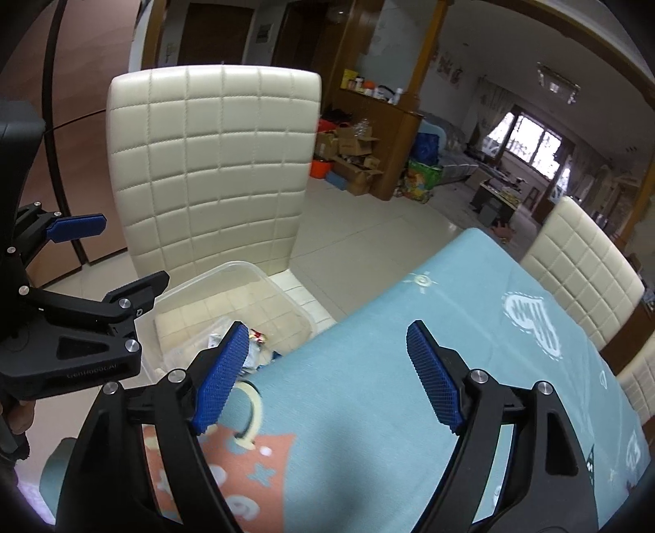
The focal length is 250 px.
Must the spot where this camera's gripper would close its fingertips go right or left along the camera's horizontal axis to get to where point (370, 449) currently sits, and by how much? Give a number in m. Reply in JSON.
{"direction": "right", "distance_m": 0.032}

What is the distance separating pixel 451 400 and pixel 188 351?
0.504 metres

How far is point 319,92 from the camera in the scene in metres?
0.409

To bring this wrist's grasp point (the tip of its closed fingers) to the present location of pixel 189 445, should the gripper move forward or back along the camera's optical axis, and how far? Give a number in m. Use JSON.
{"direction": "back", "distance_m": 0.085}

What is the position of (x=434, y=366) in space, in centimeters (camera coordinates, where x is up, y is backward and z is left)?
(-3.9, -8.3, -4.0)

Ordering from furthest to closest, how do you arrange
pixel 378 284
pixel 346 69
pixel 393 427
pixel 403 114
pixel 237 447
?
pixel 346 69, pixel 403 114, pixel 378 284, pixel 393 427, pixel 237 447

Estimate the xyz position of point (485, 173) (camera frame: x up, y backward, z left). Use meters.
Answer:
(1.560, -3.573, -2.773)

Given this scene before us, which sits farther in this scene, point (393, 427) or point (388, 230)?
point (388, 230)

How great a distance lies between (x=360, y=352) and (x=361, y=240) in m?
1.510

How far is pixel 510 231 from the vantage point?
2597mm

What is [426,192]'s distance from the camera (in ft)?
7.926

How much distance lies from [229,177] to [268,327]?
0.318 meters

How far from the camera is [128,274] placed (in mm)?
1026

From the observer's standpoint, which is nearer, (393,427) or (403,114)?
(393,427)

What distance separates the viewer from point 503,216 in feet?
8.160

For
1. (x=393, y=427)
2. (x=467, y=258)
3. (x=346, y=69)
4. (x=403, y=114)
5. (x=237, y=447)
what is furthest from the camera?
(x=346, y=69)

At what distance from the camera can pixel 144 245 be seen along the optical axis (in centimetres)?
36.4

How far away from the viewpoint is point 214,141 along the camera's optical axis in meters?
0.358

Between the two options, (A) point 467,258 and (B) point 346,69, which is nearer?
(A) point 467,258

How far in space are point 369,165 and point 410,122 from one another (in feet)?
1.736

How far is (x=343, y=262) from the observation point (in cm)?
149.3

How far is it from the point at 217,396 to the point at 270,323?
0.453m

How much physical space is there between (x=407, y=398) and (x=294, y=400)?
0.098 meters

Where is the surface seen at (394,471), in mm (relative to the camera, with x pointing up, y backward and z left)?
(-159, -139, -51)

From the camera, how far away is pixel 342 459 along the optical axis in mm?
142

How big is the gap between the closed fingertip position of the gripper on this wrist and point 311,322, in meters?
0.274

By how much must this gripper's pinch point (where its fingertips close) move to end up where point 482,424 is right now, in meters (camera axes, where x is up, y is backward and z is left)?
(-0.008, 0.079, -0.042)
